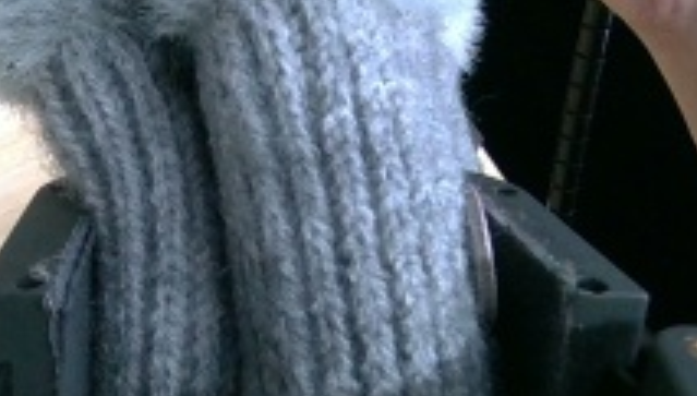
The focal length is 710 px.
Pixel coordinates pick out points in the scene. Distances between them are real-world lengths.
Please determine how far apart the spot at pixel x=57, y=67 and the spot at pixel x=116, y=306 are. Approximately 29 millimeters.
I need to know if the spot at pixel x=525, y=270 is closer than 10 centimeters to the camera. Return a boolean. True
